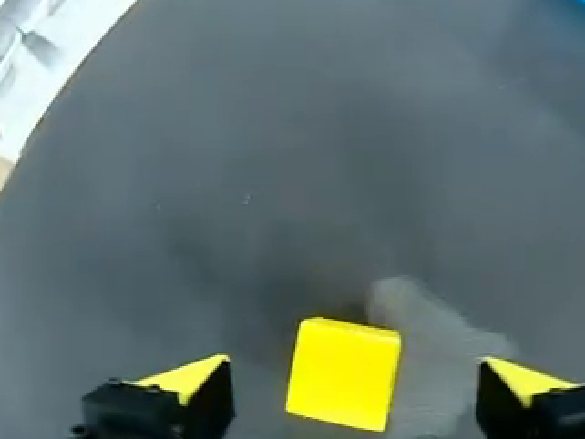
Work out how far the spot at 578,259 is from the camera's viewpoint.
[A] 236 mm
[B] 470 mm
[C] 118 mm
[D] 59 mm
[C]
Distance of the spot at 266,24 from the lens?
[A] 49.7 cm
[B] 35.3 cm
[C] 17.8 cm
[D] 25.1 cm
[C]
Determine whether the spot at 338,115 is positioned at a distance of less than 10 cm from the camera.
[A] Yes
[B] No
[B]
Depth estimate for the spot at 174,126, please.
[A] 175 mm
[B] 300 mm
[A]
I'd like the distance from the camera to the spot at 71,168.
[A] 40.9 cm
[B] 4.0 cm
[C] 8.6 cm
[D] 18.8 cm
[D]
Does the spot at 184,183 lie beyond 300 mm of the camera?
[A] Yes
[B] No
[B]
